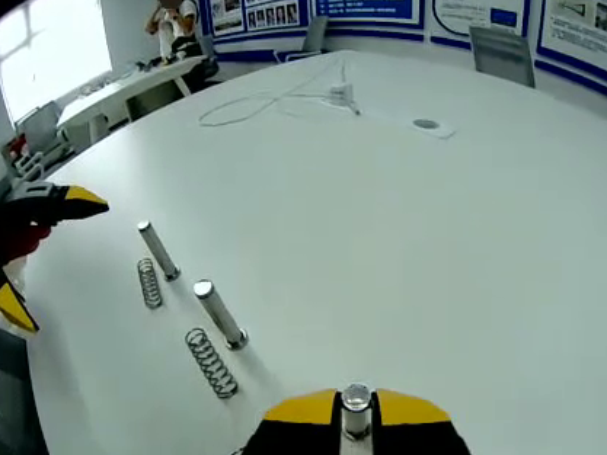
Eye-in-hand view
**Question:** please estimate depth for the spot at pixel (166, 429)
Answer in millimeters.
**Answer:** approximately 150 mm

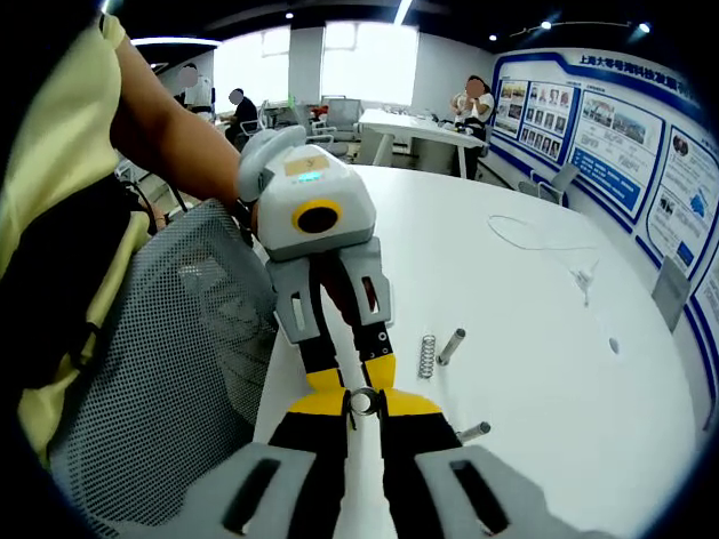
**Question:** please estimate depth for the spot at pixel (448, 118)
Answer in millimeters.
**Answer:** approximately 3625 mm

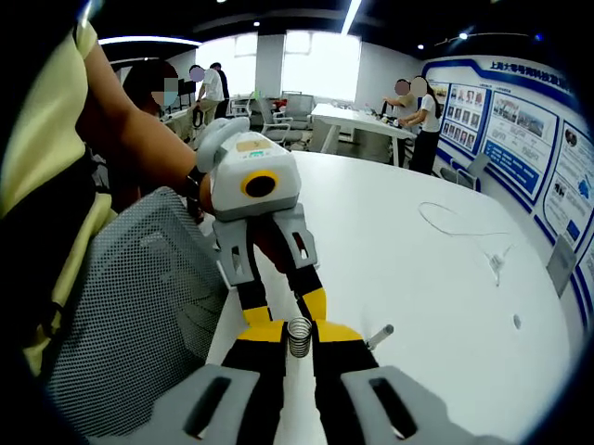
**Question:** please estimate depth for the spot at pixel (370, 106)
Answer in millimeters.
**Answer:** approximately 3549 mm

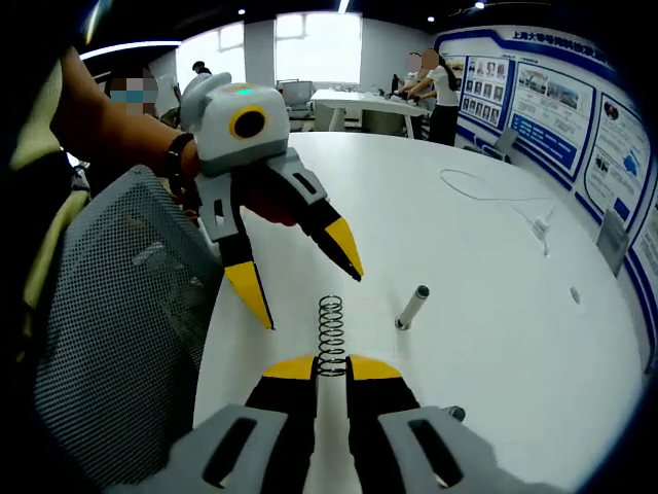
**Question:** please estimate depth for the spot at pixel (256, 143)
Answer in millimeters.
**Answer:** approximately 144 mm

